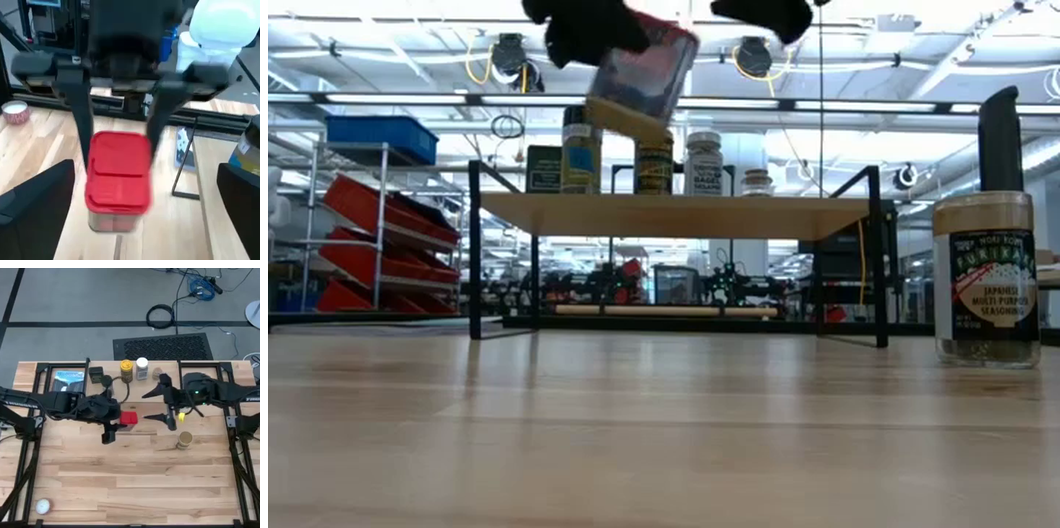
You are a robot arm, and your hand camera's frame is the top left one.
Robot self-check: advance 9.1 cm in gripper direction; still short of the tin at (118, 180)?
no
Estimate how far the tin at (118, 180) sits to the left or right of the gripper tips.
left by 1.6 cm
